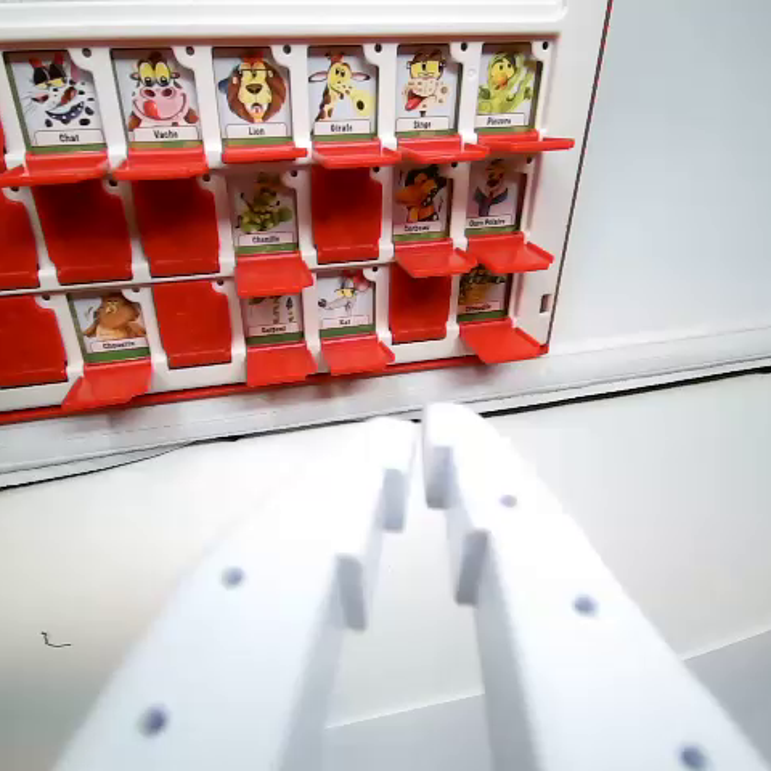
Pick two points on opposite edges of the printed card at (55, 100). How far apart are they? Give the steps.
True size: about 2.5 cm
Opposite edges: (18, 107), (96, 94)
Size in the image = sqrt((96 - 18)^2 + (107 - 94)^2) = 79 px
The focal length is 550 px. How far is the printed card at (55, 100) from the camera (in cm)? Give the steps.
Depth = focal length * true size / size in the image = 550 * 2.5 / 79 = 17.4 cm
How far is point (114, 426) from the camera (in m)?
0.237
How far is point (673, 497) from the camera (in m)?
0.279
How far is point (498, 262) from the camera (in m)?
0.215
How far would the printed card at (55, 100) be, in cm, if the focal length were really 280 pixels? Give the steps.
Depth = focal length * true size / size in the image = 280 * 2.5 / 79 = 8.9 cm
